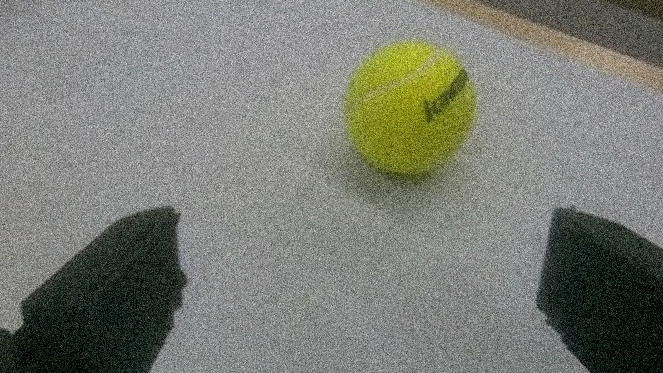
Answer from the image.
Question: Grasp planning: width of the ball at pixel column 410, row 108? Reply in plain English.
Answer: The width across the ball at pixel column 410, row 108 works out to 63 millimetres.

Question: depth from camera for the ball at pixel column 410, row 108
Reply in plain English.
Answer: The ball at pixel column 410, row 108 has a depth from the camera of 216 millimetres.

